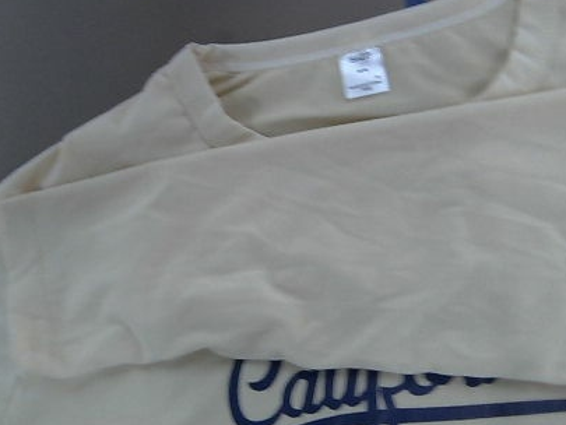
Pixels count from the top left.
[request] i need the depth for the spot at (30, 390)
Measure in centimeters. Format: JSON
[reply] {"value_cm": 33.4}
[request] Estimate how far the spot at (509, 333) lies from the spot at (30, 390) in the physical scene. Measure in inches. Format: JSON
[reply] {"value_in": 9.4}
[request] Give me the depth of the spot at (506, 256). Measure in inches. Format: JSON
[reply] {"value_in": 11.7}
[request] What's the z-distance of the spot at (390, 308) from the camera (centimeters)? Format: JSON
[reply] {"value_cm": 30.4}
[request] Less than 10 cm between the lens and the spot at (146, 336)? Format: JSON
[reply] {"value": false}
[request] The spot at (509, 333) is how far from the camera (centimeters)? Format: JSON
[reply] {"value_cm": 29.0}
